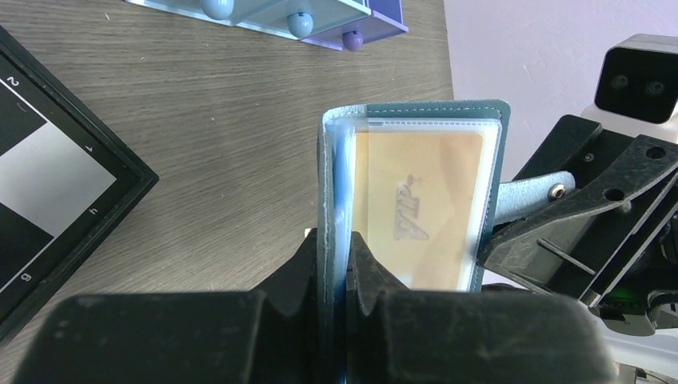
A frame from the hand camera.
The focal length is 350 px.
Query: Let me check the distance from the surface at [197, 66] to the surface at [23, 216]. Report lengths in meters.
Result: About 0.133 m
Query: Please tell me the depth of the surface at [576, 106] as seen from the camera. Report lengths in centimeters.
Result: About 61.2 cm
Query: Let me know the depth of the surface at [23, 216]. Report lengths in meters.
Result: About 0.138 m
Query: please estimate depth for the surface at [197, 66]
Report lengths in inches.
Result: About 9.0 in
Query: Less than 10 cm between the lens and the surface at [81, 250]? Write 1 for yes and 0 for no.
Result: 0
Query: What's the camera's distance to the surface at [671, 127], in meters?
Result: About 0.199 m
